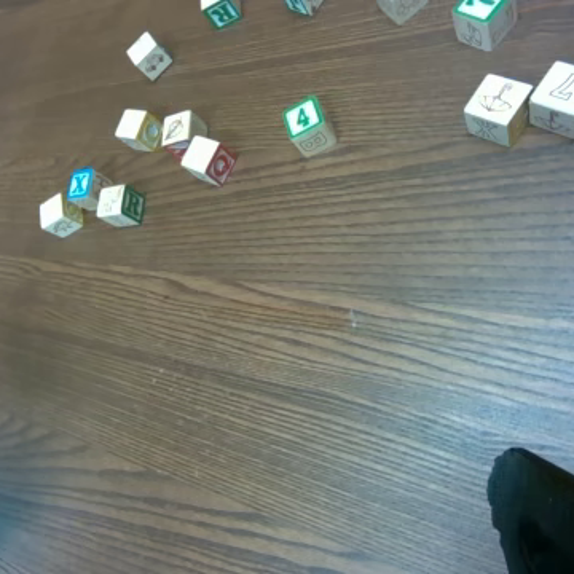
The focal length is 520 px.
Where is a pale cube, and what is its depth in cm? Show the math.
Position in the image: (59, 212)
Opposite edges: (45, 202), (74, 231)
Span in the image = √((74 - 45)² + (231 - 202)²) = 41 px
Actual span ≈ 4.2 cm
Distance from the camera = focal length × actual span / span in the image = 520 × 4.2 / 41 = 53.3 cm
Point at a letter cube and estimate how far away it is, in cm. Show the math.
Position in the image: (480, 29)
Opposite edges: (455, 25), (512, 25)
Span in the image = 512 - 455 = 57 px
Actual span ≈ 3.8 cm
Distance from the camera = focal length × actual span / span in the image = 520 × 3.8 / 57 = 34.7 cm
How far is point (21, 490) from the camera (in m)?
0.476
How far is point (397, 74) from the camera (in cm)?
39.9
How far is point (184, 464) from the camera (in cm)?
39.9
